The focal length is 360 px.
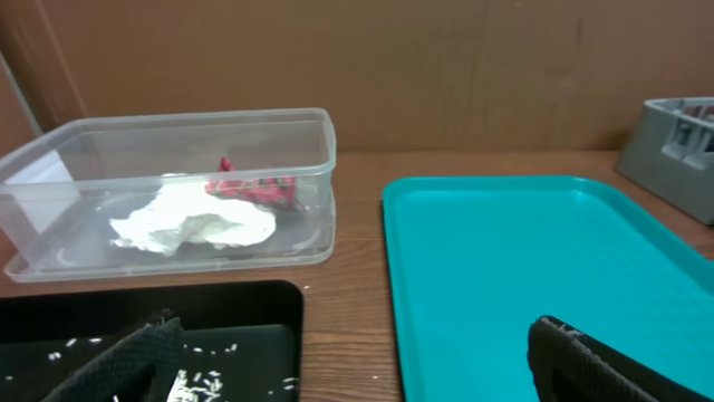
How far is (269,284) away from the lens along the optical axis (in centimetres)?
28.6

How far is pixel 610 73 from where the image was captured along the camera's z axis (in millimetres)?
550

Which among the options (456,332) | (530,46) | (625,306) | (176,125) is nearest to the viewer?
(456,332)

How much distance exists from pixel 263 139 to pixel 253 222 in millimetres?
150

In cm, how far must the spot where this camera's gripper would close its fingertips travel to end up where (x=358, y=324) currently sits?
21.9

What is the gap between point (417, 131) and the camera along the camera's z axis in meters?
0.60

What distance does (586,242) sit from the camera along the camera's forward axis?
39.7cm

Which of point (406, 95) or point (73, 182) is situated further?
point (406, 95)

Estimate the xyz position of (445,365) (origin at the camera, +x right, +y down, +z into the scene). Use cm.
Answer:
(6.4, 12.1, 26.9)

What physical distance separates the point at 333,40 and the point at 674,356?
51.8 cm

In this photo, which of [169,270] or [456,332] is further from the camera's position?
[169,270]

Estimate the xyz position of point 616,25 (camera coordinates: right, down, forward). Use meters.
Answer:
(0.369, -0.255, 0.515)

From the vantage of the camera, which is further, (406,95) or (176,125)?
(406,95)

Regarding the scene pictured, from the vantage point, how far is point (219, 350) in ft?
0.92

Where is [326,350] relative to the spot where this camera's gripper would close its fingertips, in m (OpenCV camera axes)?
(-0.025, 0.081, 0.188)

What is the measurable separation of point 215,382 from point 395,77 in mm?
466

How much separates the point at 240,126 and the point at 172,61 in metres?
0.20

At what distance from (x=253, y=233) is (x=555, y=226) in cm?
34.2

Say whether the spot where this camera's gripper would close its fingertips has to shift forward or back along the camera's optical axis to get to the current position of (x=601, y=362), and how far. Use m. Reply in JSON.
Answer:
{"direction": "back", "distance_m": 0.026}

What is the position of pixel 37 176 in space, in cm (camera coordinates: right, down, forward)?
(-33.1, -2.6, 36.8)

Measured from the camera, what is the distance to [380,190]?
0.50 metres

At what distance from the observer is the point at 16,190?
29.4 cm

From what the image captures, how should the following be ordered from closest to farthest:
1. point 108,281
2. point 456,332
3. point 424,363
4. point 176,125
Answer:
point 424,363, point 456,332, point 108,281, point 176,125

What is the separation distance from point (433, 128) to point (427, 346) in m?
0.40

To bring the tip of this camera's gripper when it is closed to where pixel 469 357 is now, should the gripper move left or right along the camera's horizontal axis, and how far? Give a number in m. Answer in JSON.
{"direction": "right", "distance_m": 0.084}

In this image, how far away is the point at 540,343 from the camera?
0.09 metres

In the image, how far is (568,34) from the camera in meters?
0.52
